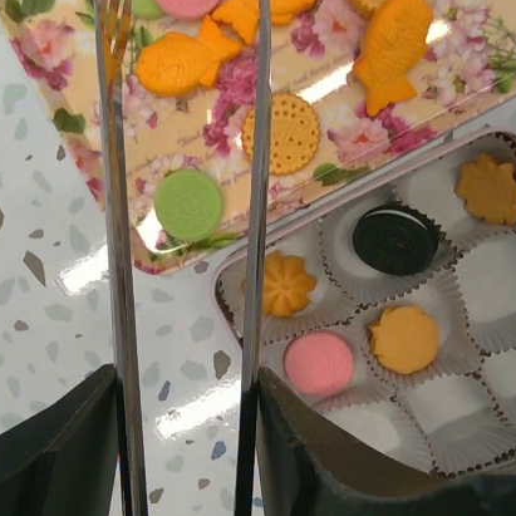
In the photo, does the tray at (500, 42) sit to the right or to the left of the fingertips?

Right.

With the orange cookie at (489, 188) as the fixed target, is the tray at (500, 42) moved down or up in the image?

Down.

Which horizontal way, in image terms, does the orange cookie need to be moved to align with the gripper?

Left.

